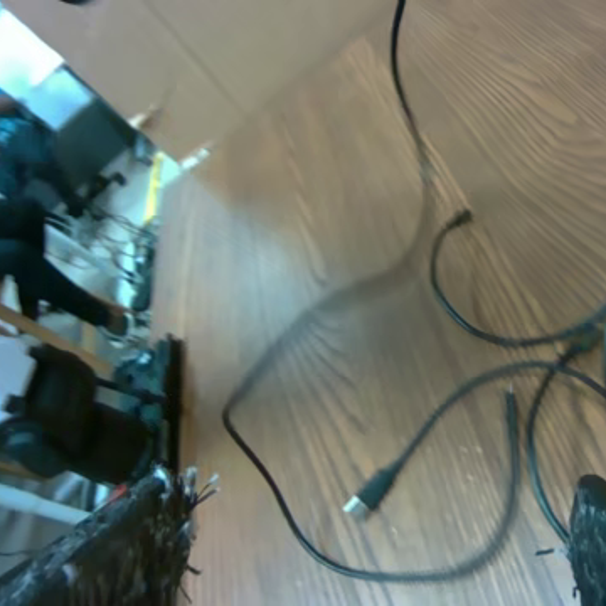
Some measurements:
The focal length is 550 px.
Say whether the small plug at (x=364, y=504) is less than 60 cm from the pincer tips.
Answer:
yes
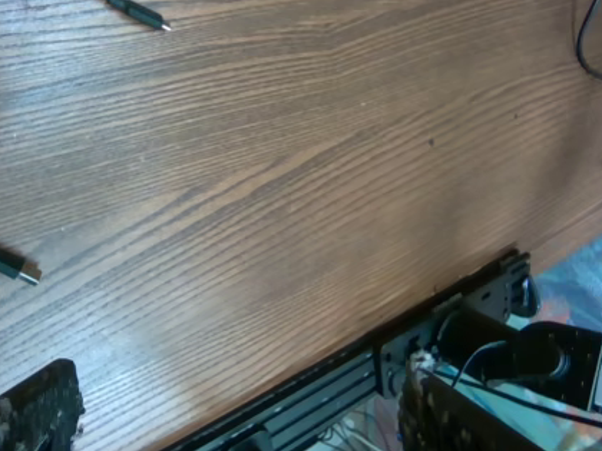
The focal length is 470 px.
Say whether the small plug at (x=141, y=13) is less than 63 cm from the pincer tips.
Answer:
yes
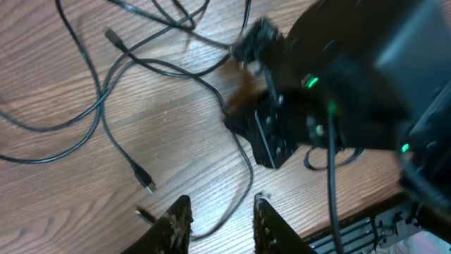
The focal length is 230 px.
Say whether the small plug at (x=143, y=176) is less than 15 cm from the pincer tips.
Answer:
no
